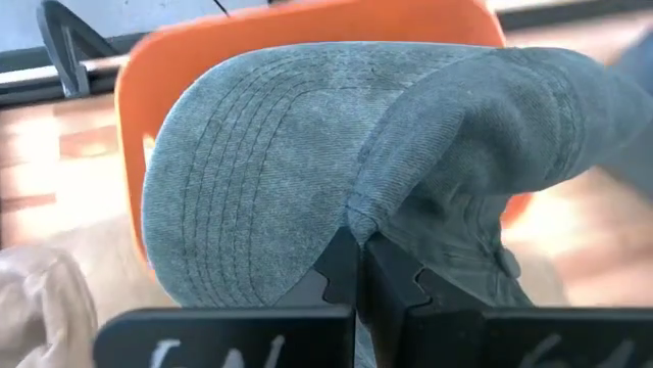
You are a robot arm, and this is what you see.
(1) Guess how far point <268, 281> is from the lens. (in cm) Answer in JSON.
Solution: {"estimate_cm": 11.8}
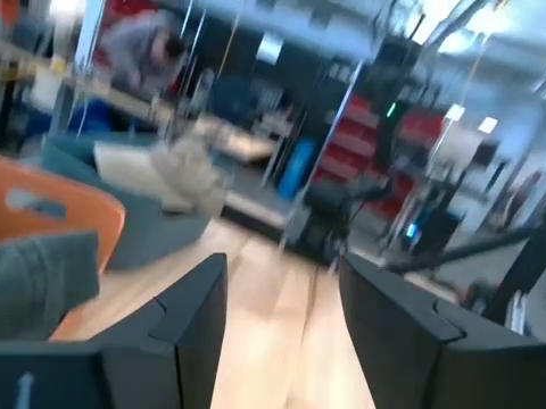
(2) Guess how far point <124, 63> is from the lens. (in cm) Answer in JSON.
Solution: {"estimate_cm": 232.6}
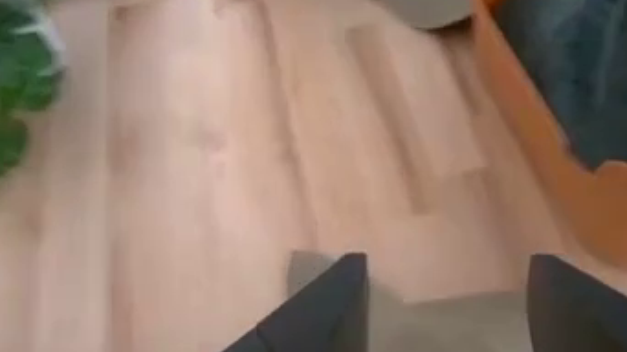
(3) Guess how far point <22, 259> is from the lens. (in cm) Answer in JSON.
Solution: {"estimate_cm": 43.0}
